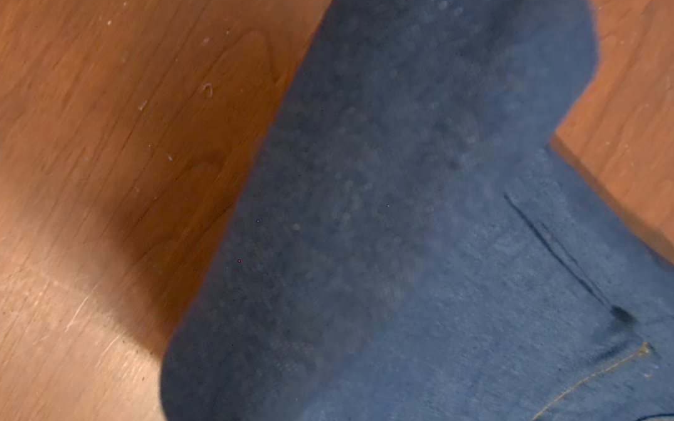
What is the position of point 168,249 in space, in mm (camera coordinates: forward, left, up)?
(173, 74, -16)

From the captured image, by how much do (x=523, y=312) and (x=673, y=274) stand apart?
10.6 centimetres

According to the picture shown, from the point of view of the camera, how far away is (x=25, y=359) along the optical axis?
154 millimetres

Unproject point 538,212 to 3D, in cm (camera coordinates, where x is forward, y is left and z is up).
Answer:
(25.1, -9.7, -0.1)

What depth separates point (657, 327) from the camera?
12.00 inches

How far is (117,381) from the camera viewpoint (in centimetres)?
17.7

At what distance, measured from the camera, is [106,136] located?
148mm

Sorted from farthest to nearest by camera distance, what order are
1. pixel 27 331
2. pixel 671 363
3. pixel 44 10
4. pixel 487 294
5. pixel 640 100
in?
1. pixel 671 363
2. pixel 640 100
3. pixel 487 294
4. pixel 27 331
5. pixel 44 10

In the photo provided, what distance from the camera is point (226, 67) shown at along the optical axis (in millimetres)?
165

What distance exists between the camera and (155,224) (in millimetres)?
167

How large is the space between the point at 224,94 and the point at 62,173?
7.1cm

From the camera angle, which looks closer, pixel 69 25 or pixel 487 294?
pixel 69 25

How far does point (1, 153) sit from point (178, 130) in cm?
6.7

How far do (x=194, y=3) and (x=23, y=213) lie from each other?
10.1 centimetres

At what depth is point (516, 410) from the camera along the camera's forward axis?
0.271 meters

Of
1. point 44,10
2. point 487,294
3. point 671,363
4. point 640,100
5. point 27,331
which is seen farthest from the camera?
point 671,363

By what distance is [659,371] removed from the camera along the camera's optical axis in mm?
315

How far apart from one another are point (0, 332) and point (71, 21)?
0.398 feet

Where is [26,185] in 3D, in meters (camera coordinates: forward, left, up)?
(0.138, 0.118, 0.009)

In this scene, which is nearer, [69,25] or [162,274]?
[69,25]

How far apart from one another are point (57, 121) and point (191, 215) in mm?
64

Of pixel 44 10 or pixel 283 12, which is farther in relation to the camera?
pixel 283 12

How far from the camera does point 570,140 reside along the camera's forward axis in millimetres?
271
